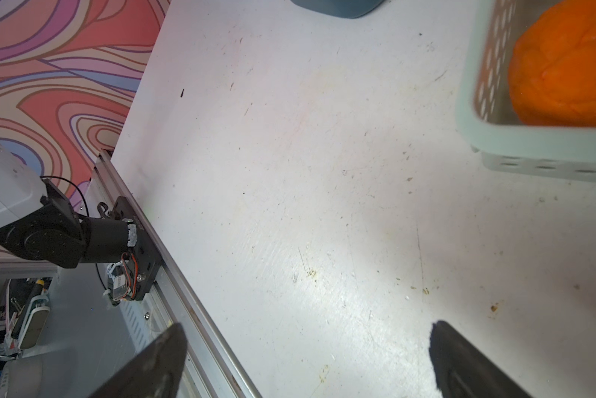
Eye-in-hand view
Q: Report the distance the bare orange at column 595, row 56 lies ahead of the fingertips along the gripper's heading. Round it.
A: Still 5 cm.
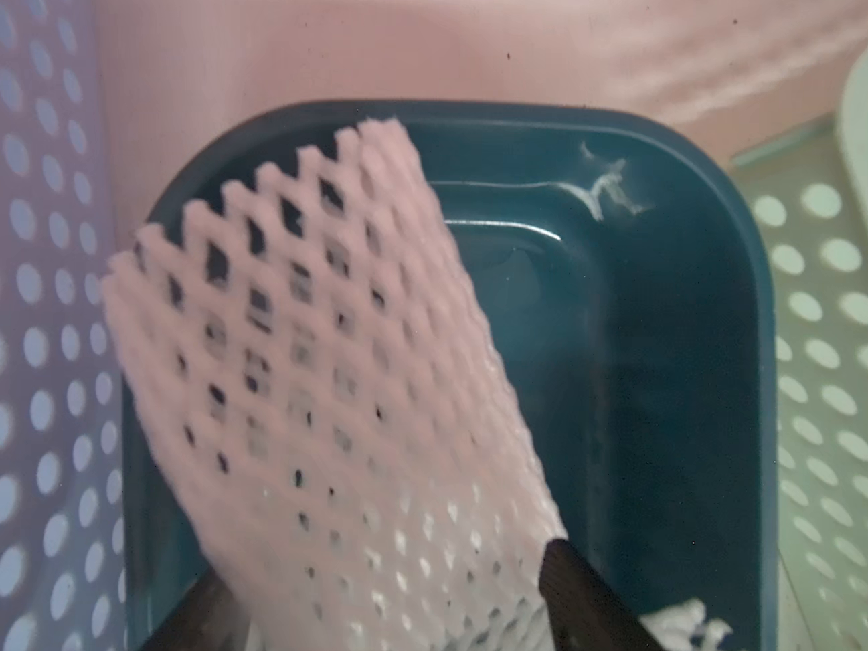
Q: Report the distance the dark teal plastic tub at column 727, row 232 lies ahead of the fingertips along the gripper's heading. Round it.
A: Still 6 cm.
